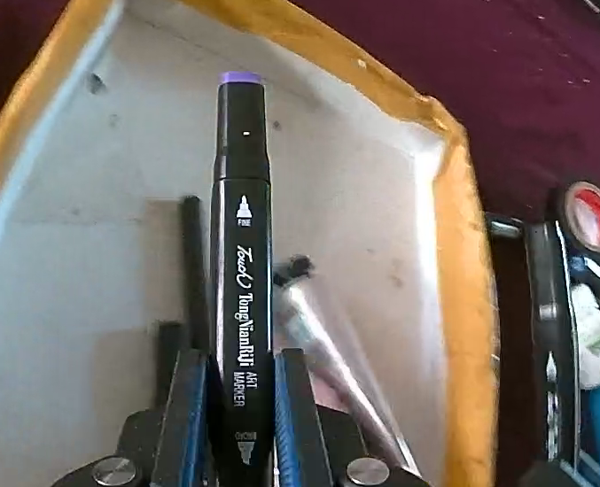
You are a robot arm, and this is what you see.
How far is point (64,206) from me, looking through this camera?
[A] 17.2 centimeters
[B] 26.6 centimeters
[A] 17.2 centimeters
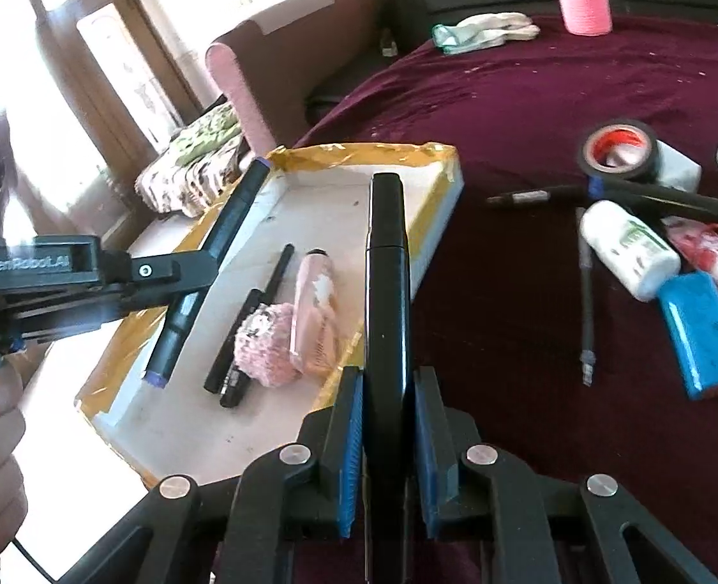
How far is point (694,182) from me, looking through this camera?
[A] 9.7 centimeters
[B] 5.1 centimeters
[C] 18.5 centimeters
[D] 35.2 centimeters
[C] 18.5 centimeters
